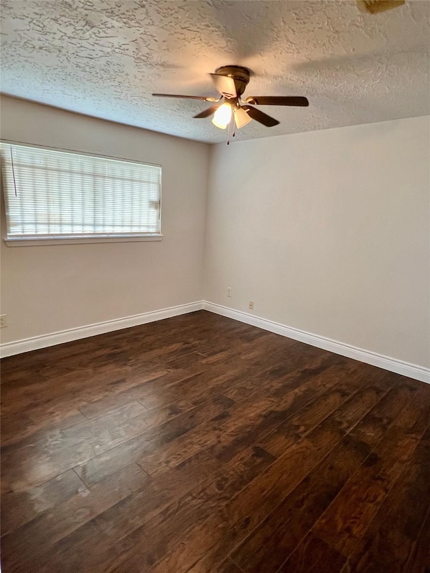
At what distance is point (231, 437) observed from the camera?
2146 millimetres

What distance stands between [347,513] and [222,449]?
0.75 m

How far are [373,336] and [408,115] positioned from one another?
202cm

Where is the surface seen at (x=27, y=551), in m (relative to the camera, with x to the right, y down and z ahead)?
(-0.81, 1.14, 1.39)

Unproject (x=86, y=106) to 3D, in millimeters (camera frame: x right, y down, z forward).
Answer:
(-1153, -1613, 2891)

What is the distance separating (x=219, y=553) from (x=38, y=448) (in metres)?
1.25

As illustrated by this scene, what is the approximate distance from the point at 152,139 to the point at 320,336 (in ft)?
9.88

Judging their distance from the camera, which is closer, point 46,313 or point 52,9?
point 52,9

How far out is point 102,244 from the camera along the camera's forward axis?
11.9 ft

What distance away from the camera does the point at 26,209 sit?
3008mm

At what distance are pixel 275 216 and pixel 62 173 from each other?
235cm

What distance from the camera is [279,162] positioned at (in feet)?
12.3

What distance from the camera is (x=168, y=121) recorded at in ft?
10.7

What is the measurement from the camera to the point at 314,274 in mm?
3623

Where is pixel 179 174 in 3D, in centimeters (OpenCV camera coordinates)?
(-47, -145, 419)

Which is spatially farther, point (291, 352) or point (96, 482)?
point (291, 352)

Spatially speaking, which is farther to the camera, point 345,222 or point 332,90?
point 345,222

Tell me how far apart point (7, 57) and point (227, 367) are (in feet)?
9.20

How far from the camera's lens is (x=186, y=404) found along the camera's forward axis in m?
2.48

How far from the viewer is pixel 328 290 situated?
353 centimetres

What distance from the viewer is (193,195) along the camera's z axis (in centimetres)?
442

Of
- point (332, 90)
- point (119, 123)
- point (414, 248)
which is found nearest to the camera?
point (332, 90)

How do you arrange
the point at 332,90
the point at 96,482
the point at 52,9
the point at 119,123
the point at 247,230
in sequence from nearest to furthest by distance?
the point at 52,9 < the point at 96,482 < the point at 332,90 < the point at 119,123 < the point at 247,230
